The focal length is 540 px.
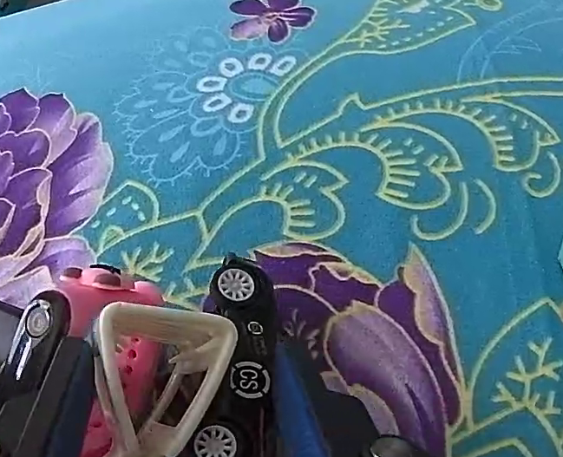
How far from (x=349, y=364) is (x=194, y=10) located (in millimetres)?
209

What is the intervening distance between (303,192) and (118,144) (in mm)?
88

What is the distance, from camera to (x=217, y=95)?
226 millimetres

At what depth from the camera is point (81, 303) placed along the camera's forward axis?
0.125 meters

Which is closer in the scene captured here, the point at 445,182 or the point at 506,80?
the point at 445,182

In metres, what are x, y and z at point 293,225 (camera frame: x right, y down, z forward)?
(0.004, -0.001, 0.183)

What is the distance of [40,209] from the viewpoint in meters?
0.210

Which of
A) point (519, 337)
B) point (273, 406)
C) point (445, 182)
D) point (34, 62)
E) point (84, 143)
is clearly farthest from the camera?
point (34, 62)

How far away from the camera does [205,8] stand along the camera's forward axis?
0.270 metres

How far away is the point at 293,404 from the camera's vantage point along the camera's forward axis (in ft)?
0.331

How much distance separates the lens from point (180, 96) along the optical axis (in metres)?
0.232

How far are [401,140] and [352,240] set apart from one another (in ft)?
0.152

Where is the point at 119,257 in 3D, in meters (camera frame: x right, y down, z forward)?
(-0.058, 0.011, 0.186)

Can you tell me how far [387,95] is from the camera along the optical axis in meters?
0.208

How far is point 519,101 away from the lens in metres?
0.196

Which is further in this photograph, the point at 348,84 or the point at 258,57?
the point at 258,57

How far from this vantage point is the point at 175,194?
199 mm

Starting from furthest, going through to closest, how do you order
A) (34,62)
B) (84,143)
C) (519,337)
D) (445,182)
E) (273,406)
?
(34,62) → (84,143) → (445,182) → (519,337) → (273,406)

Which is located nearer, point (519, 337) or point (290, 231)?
point (519, 337)

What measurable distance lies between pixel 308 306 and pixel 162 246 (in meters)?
0.058

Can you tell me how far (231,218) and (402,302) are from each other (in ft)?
0.220

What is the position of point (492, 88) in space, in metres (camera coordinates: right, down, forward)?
(0.088, -0.056, 0.201)

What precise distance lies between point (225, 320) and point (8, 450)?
0.199 feet
